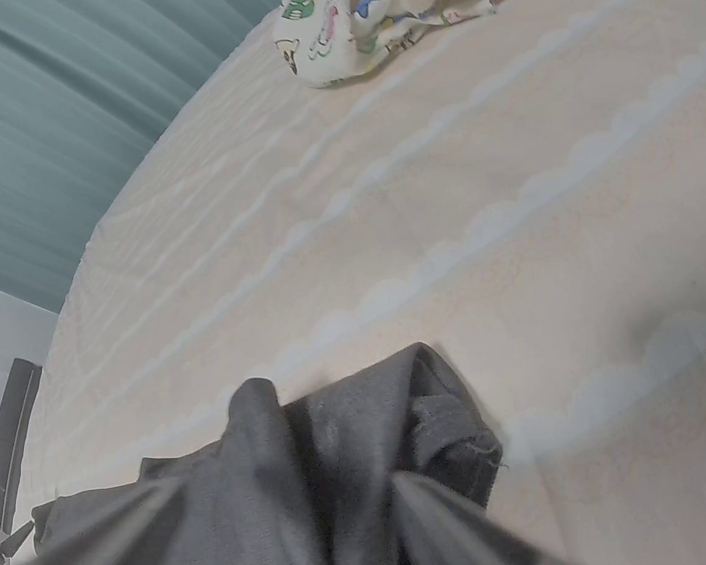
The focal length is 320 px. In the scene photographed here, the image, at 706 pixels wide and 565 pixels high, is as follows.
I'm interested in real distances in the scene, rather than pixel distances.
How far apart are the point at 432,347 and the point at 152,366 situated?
0.825ft

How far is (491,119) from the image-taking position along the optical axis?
159 millimetres

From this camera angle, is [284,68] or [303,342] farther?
[284,68]

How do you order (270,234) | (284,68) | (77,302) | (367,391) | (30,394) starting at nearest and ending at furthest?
(367,391)
(270,234)
(284,68)
(77,302)
(30,394)

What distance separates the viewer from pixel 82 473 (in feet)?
0.821

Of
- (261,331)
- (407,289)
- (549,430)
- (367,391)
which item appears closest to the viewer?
(549,430)

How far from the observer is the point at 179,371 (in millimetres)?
216

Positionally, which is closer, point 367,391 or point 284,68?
point 367,391

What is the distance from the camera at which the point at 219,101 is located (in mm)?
573

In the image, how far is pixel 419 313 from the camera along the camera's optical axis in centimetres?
13.5

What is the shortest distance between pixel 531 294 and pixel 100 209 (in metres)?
1.960

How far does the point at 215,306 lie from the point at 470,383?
18.6 cm

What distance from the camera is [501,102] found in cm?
16.0

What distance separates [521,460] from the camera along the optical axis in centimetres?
9.1

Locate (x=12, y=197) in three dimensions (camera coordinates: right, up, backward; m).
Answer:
(-1.766, 0.537, -1.073)

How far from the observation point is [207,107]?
628 mm

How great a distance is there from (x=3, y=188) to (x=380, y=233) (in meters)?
2.051

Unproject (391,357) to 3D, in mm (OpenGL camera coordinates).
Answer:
(16, -29, -126)

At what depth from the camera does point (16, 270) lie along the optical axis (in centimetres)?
135.5

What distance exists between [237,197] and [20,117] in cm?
164.3

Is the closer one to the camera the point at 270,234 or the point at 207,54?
the point at 270,234

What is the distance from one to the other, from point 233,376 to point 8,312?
104.01 inches

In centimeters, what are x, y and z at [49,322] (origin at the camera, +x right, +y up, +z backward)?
(-224.5, -24.7, -168.2)
